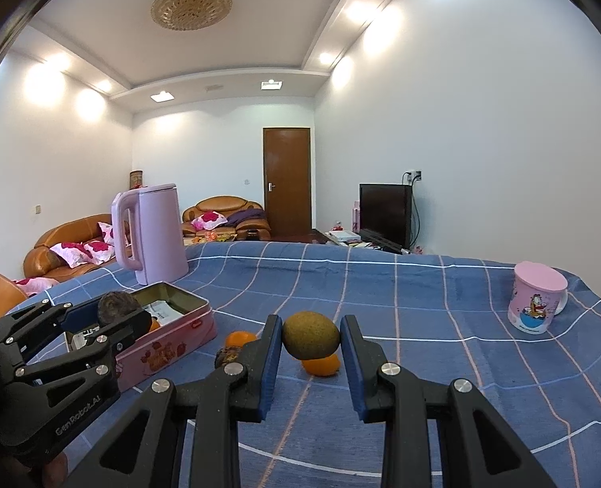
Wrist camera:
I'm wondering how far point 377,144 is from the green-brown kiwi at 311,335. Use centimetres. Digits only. 235.5
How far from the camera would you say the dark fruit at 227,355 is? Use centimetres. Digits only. 21.7
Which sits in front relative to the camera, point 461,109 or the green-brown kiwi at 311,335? green-brown kiwi at 311,335
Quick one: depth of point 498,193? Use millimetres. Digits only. 894
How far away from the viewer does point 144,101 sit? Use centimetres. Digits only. 321.7
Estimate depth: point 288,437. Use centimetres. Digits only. 15.0
